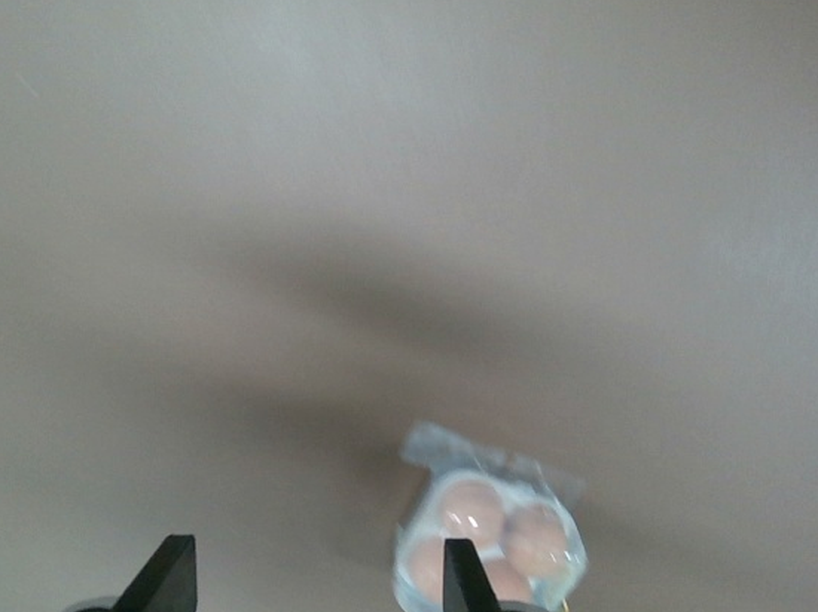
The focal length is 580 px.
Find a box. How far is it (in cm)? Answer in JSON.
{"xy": [488, 541], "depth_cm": 36.8}
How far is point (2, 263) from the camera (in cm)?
35.5
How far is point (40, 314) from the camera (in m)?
0.365
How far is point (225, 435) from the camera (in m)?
0.393
